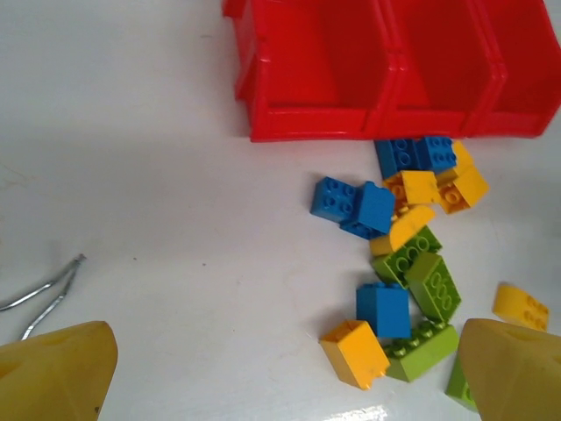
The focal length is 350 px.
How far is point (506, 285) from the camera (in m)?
0.36
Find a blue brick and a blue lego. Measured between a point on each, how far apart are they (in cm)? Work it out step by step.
Blue brick: pixel (396, 153), depth ≈ 33.5 cm
Blue lego: pixel (382, 304), depth ≈ 27.6 cm
Gap in the image plane ≈ 13.4 cm
Depth gap = 33.5 − 27.6 = 5.9 cm
Total distance = √(gap in the image plane² + depth gap²) = √(13.4² + 5.9²) = 14.6 cm
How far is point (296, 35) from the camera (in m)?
0.35
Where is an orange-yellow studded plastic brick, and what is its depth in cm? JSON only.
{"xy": [351, 346], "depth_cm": 25.8}
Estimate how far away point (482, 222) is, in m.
0.38
